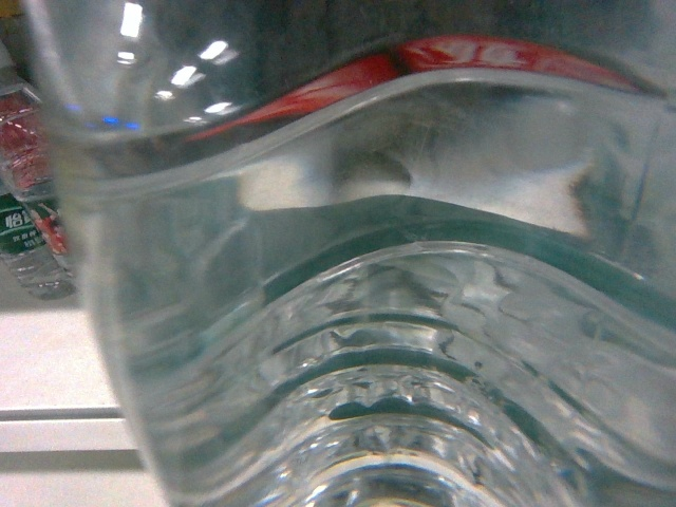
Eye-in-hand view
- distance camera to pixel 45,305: 45.3 cm
